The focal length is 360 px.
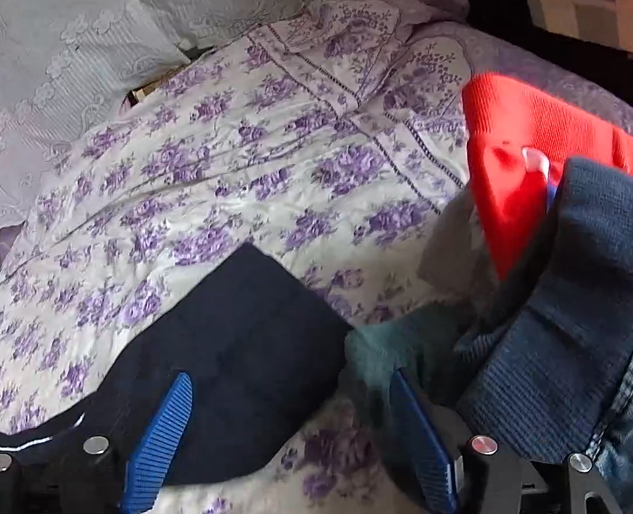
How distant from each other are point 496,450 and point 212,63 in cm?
53.8

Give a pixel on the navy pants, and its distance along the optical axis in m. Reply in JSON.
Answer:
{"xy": [244, 352], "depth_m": 0.214}

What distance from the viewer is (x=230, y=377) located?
0.671 ft

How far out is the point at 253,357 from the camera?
209 millimetres

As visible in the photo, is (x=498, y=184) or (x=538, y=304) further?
(x=498, y=184)

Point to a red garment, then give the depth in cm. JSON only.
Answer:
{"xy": [551, 138], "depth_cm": 13.0}

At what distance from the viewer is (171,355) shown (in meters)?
0.231

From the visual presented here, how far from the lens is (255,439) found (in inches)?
6.87

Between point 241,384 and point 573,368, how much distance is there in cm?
17.6

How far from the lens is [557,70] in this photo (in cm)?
26.1

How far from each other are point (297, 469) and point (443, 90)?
0.368 metres

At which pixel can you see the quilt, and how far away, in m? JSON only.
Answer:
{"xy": [232, 167], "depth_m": 0.392}

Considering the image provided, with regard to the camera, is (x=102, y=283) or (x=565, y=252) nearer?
(x=565, y=252)

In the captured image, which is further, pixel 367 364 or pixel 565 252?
pixel 367 364

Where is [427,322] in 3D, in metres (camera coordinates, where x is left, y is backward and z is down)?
(-0.048, -0.147, 0.027)

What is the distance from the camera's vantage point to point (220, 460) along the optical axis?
0.169 meters

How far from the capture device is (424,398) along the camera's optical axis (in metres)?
0.089

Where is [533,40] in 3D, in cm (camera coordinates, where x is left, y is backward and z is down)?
(-24.7, -29.2, -24.7)

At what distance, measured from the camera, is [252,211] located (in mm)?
341

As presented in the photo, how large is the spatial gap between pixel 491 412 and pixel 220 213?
318 mm
